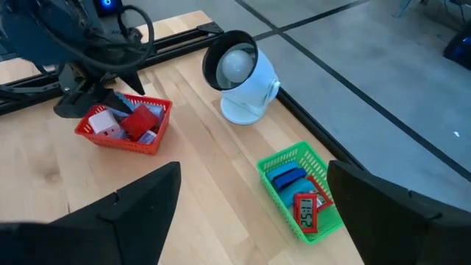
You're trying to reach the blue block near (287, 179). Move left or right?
right
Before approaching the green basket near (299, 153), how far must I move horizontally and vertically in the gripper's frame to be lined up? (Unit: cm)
11.4 centimeters to the right / 14.6 centimeters down
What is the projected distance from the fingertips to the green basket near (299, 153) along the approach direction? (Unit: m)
about 0.319 meters
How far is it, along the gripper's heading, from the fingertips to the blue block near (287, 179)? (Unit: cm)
about 27.3 centimeters
